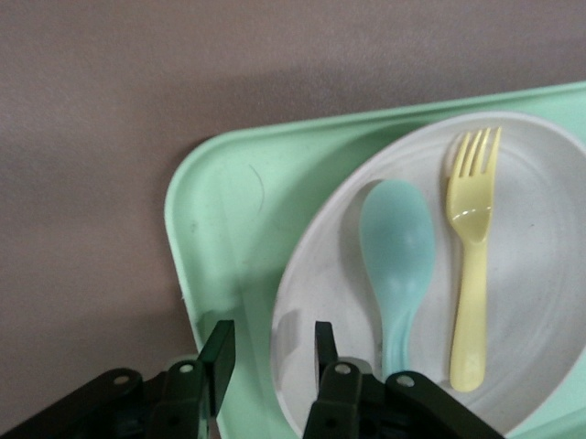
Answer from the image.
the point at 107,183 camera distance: 0.138 metres
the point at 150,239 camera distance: 0.149 metres
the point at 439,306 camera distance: 0.189 metres
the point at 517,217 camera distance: 0.188 metres
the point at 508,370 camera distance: 0.208 metres
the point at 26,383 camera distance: 0.148 metres
